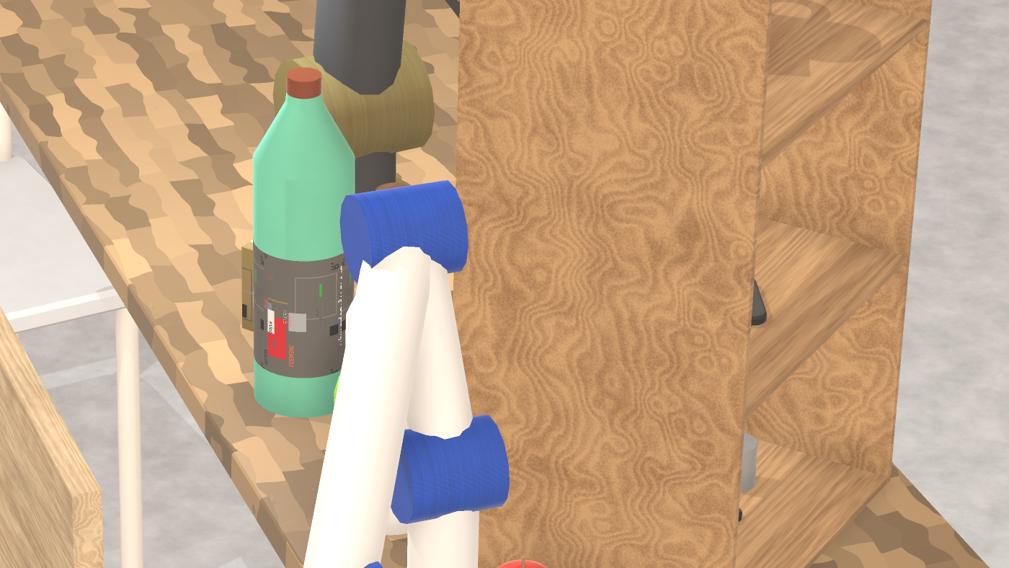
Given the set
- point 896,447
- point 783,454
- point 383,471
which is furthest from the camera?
point 896,447

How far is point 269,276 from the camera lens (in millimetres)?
3208

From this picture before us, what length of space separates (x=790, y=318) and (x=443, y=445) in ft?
1.176

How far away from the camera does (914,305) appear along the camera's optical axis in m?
5.450

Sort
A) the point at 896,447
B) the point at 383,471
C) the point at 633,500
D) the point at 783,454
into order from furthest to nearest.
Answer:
the point at 896,447 → the point at 783,454 → the point at 633,500 → the point at 383,471

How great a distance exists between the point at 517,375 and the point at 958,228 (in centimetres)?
283.2

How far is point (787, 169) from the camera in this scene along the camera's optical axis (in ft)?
10.207

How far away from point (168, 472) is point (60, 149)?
130.0cm

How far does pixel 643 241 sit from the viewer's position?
281.9cm

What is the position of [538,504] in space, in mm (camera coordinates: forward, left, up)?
(2973, -27, -177)

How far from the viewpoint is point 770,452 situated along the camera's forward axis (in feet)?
10.562

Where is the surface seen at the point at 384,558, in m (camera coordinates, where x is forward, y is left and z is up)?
(3.059, 0.099, -0.227)

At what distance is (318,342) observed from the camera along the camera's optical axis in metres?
3.230

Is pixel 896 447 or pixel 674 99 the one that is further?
pixel 896 447

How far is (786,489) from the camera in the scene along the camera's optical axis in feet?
10.384

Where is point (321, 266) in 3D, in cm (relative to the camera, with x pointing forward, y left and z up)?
(319.6, 15.7, 1.5)

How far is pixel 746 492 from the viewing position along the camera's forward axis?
124.32 inches

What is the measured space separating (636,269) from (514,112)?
15.1 centimetres

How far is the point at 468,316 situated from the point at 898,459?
2204 mm

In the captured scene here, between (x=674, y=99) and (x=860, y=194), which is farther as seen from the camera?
(x=860, y=194)

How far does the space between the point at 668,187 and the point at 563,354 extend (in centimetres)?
18.6

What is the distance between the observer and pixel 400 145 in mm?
3512
